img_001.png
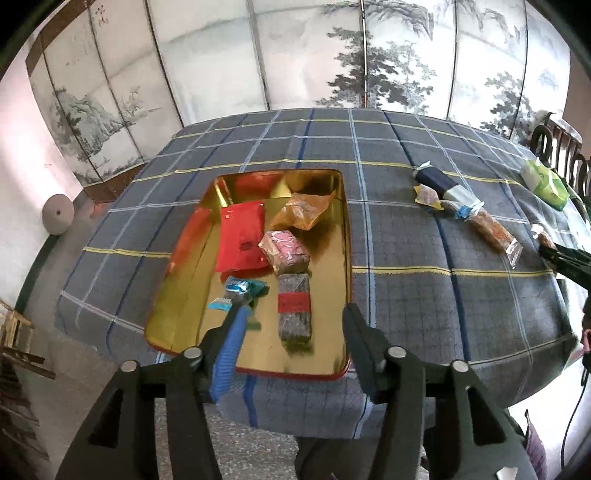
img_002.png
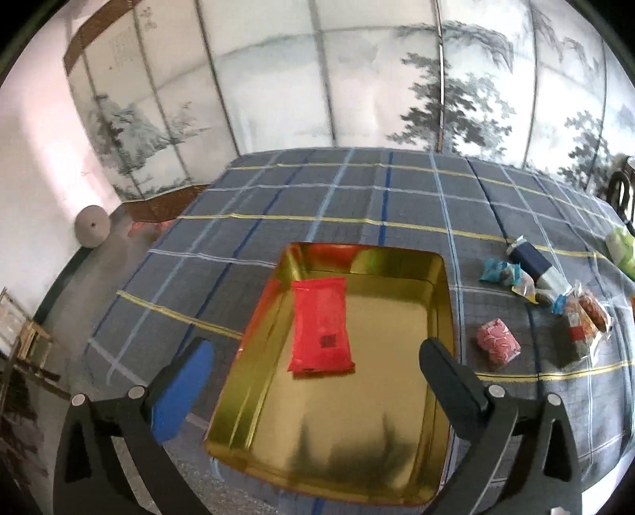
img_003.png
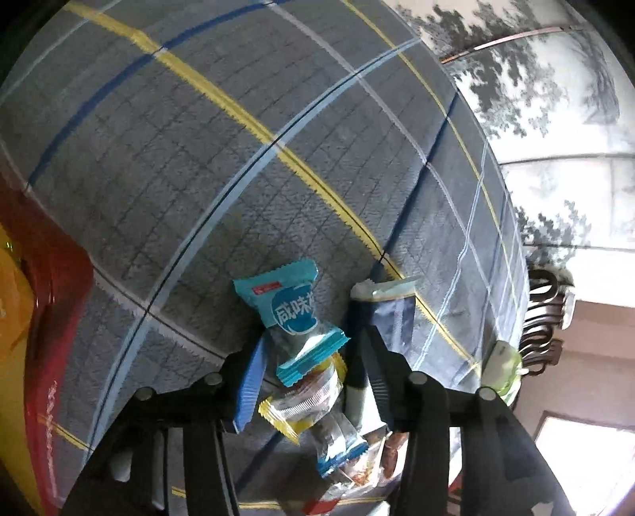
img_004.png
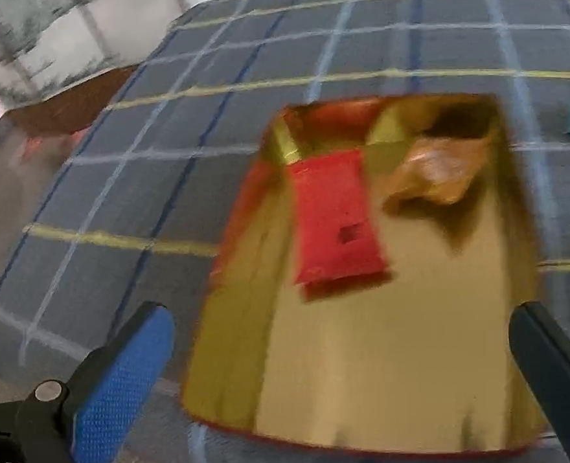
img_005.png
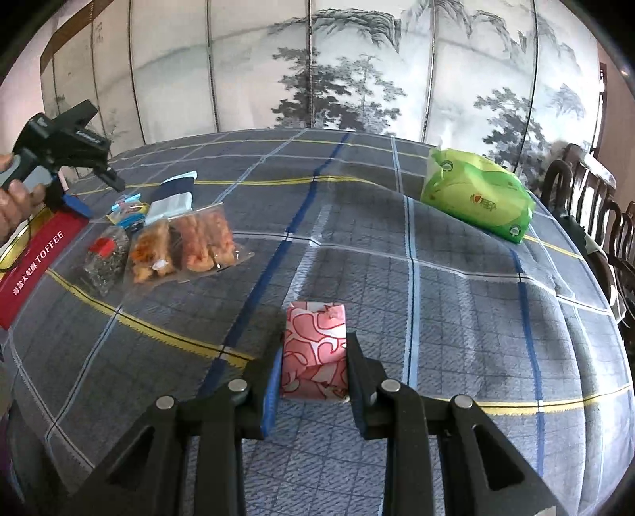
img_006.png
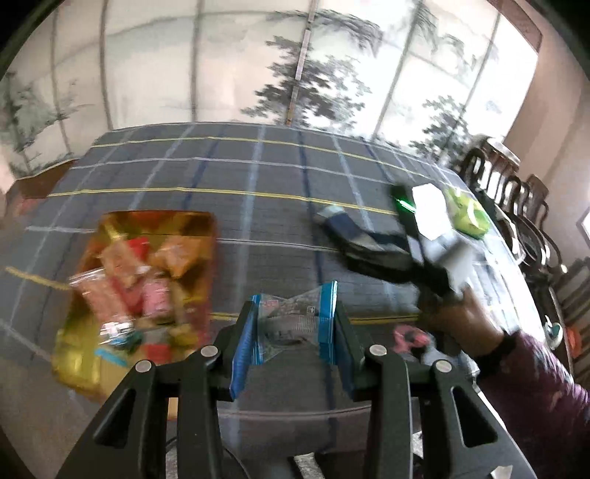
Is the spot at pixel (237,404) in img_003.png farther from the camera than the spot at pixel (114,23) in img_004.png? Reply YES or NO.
NO
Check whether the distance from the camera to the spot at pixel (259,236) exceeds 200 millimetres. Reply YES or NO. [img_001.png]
YES
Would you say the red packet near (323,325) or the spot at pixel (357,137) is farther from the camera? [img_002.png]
The spot at pixel (357,137)
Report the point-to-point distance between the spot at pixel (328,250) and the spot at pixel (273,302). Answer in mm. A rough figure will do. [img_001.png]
85 millimetres
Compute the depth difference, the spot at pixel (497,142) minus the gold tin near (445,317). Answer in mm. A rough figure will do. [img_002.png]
576 millimetres
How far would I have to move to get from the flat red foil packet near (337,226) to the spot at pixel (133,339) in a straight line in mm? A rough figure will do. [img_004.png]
190 millimetres
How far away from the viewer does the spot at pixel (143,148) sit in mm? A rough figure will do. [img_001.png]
1194 millimetres
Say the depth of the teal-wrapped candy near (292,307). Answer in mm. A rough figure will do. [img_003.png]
117 millimetres
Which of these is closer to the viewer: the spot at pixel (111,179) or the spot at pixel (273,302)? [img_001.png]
The spot at pixel (273,302)
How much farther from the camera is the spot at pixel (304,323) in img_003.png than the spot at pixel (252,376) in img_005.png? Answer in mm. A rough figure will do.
36 millimetres
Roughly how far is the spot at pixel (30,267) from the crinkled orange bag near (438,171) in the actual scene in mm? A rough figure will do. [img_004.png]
410 millimetres
